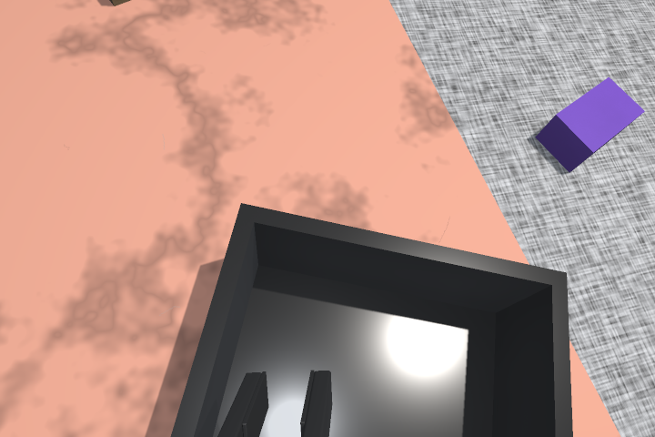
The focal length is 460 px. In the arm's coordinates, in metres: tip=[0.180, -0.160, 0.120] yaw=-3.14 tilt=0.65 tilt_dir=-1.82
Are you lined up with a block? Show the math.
Block: pixel (589, 124)
Going straight down, the gripper lands at: (286, 396)
Offset right in the image ≈ 0.194 m
Offset up in the image ≈ 0.168 m
Image right, in the arm's axes = (cos(yaw), sin(yaw)) = (cos(-3.14), sin(-3.14)) = (-1.000, -0.002)
Image up, in the arm's axes = (-sin(yaw), cos(yaw)) = (0.002, -1.000)
Move = offset right * image right + offset up * image up = 0.194 * (-1.000, -0.002) + 0.168 * (0.002, -1.000) = (-0.194, -0.168) m
New position = tip + move = (0.180, -0.160) + (-0.194, -0.168) = (-0.014, -0.328) m
Length of the move = sqrt((-0.194)^2 + (-0.168)^2) = 0.257 m
Lined up (within 0.02 m)? 0.257 >= 0.02, so no
